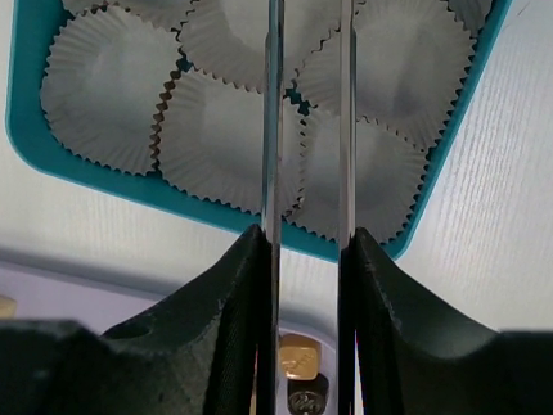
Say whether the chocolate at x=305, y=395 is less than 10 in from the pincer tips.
Yes

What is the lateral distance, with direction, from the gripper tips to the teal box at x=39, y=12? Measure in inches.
4.5 in left or so.

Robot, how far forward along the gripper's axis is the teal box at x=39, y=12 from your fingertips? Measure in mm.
Close to 106 mm.

